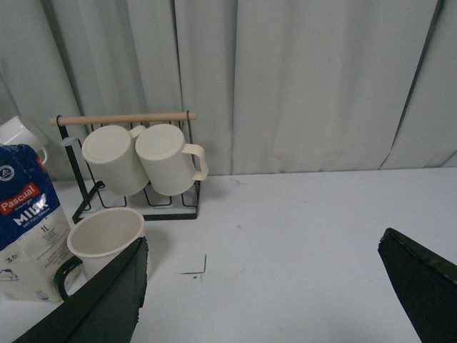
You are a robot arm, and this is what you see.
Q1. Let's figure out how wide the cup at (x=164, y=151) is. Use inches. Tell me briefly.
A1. Measured across, the cup at (x=164, y=151) comes to 4 in.

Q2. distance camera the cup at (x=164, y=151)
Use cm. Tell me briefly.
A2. The cup at (x=164, y=151) sits 41 cm from the camera.

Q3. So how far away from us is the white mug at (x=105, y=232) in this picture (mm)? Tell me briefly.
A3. Looking through the camera, the white mug at (x=105, y=232) is about 410 mm away.

